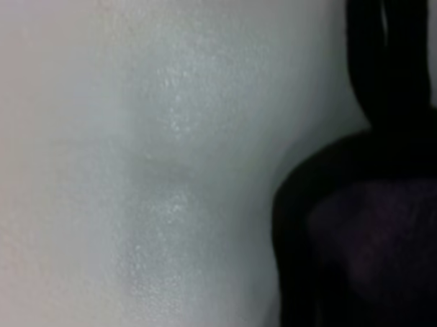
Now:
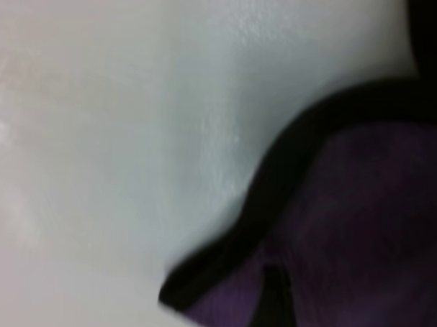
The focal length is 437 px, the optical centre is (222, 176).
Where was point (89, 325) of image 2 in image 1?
out of view
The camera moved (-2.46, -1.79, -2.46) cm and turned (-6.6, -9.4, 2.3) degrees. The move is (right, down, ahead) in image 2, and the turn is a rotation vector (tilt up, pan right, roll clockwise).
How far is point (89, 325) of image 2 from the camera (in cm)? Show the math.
In image 1: out of view, so can't triangulate
Estimated depth ≈ 19.8 cm
